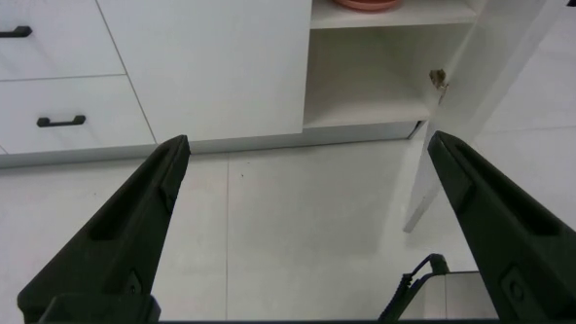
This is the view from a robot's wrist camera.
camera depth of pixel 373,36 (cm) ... 109
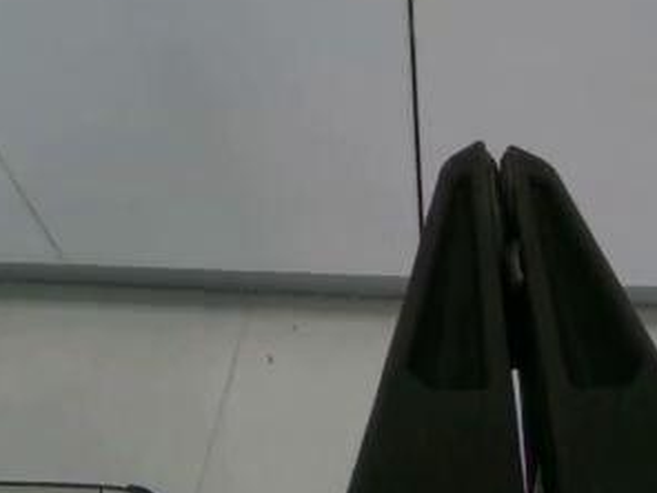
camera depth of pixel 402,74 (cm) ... 55
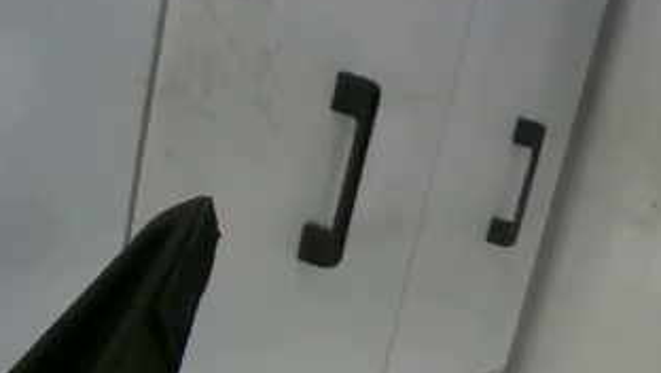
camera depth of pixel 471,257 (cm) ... 46
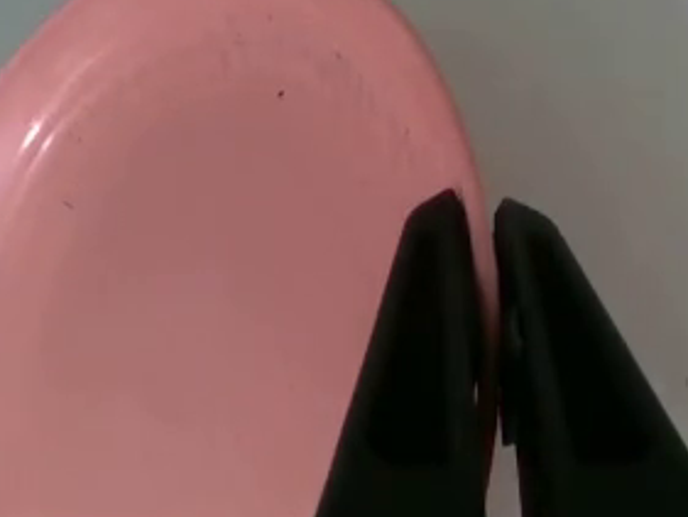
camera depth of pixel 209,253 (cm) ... 17
